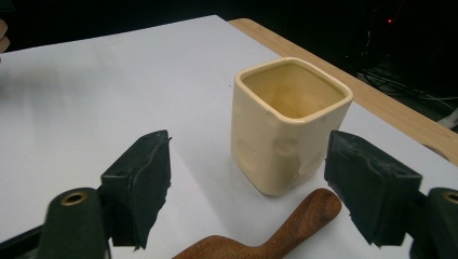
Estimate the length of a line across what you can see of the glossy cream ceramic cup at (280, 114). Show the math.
True size ≈ 13.0 cm
Endpoints: (249, 178), (307, 63)
Apparent size = sqrt((307 - 249)^2 + (178 - 63)^2) = 129 px
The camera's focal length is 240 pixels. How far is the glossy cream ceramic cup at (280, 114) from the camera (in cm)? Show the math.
Depth = focal length * true size / apparent size = 240 * 13.0 / 129 = 24.2 cm
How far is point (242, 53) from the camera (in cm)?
47.2
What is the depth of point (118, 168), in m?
0.07
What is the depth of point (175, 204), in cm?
23.6
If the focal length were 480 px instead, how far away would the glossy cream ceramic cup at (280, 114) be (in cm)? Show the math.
Depth = focal length * true size / apparent size = 480 * 13.0 / 129 = 48.4 cm
